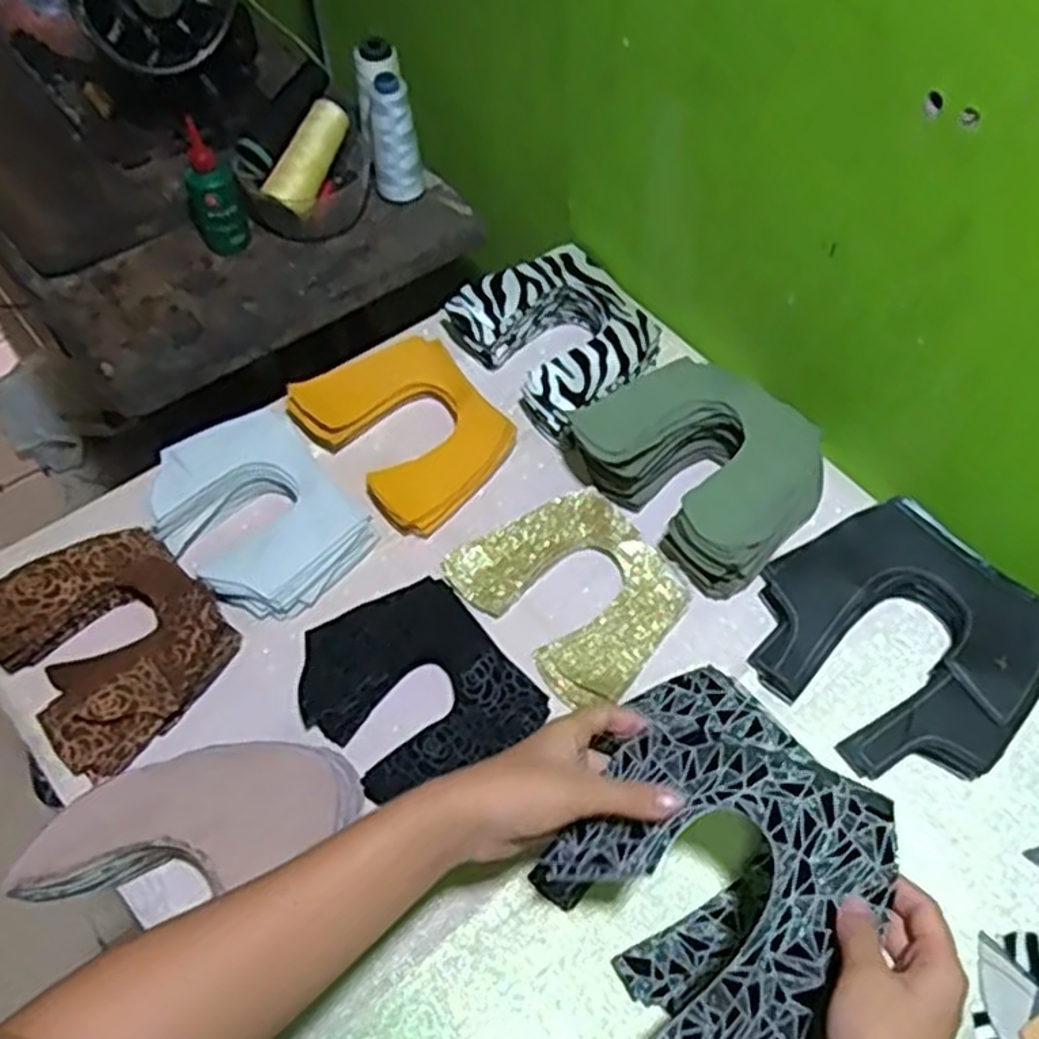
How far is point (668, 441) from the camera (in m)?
0.655
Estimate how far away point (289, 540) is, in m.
0.649
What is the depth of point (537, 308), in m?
0.733
